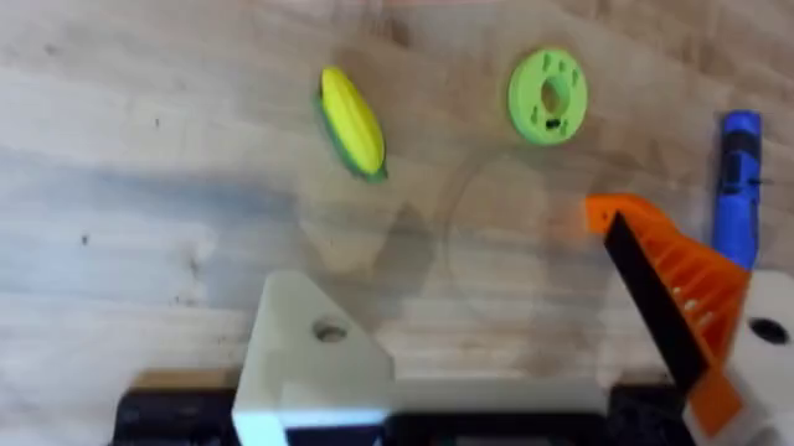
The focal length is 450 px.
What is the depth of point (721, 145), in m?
0.59
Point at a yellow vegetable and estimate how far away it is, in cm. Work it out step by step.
Location: (350, 119)
Endpoints: (327, 65), (376, 181)
Size in pixels = √((376 − 327)² + (181 − 65)²) = 126 px
True size ≈ 10.0 cm
Depth = focal length × true size ÷ size in pixels = 450 × 10.0 ÷ 126 = 35.7 cm
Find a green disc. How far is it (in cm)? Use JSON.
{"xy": [546, 94], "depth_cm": 45.6}
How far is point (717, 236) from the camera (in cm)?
58.0
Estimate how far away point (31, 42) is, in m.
0.29
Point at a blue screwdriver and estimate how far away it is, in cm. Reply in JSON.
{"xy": [738, 186], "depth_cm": 56.2}
